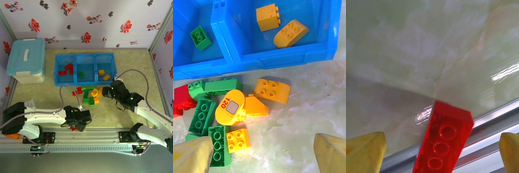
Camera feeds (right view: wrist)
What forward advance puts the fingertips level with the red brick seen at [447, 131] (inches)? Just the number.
0.4

